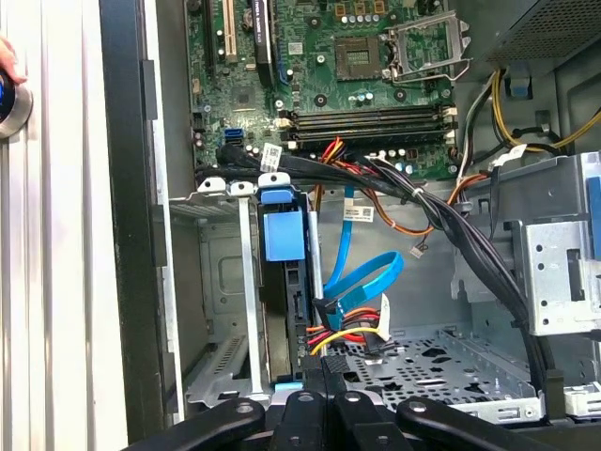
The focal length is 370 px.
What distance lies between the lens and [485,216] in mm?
299

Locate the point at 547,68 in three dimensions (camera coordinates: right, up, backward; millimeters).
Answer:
(231, 149, -341)

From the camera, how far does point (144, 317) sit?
186 millimetres

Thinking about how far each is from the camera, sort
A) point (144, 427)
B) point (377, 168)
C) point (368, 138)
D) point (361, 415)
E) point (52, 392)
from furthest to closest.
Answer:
1. point (52, 392)
2. point (368, 138)
3. point (377, 168)
4. point (144, 427)
5. point (361, 415)

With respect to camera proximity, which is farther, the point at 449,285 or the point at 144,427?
the point at 449,285

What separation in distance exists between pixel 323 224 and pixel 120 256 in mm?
208

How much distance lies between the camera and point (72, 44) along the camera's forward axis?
1.202 ft

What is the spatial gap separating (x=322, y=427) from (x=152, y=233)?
131 mm

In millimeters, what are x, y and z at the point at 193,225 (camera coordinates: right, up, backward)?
(-95, 3, -340)

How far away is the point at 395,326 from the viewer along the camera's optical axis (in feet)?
1.18

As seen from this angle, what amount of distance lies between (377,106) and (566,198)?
0.599 feet

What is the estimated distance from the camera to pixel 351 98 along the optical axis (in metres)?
0.35

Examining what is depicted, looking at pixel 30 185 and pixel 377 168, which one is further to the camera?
pixel 30 185

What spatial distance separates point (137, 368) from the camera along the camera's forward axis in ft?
0.61

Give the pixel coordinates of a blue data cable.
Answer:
(362, 283)

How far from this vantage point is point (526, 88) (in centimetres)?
35.8

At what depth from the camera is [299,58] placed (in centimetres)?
34.8

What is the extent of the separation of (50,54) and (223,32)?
180 millimetres
